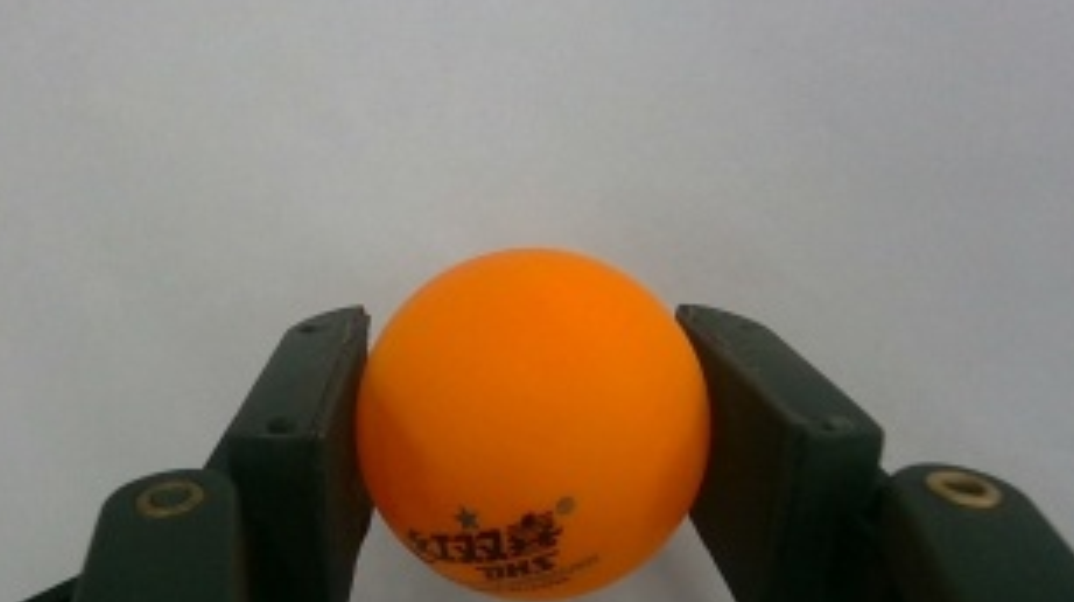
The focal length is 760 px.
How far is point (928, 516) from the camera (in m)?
0.07
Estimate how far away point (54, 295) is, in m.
0.15
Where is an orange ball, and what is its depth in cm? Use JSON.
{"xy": [533, 411], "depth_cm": 8.2}
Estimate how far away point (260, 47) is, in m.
0.15
